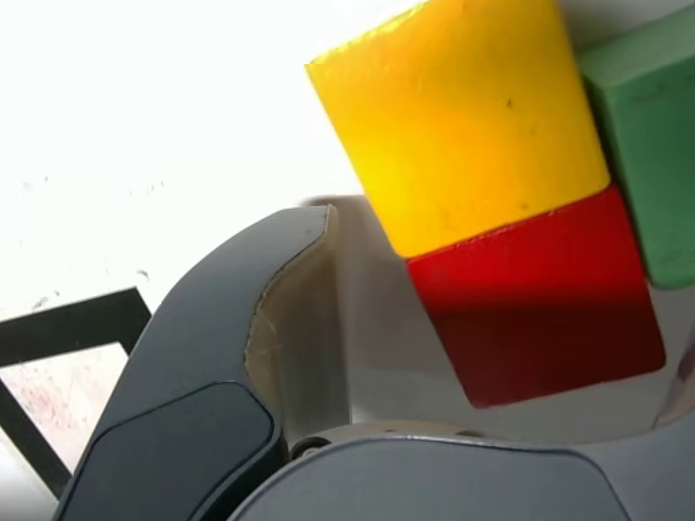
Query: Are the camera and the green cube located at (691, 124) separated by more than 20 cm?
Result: No
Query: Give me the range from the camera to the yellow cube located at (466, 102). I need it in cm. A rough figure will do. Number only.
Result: 9
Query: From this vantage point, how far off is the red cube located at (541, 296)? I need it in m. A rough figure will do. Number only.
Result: 0.10
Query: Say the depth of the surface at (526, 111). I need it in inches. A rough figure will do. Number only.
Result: 4
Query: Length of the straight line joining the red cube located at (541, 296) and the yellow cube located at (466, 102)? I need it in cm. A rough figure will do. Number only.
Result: 4
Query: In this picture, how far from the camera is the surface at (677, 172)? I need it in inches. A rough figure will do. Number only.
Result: 3
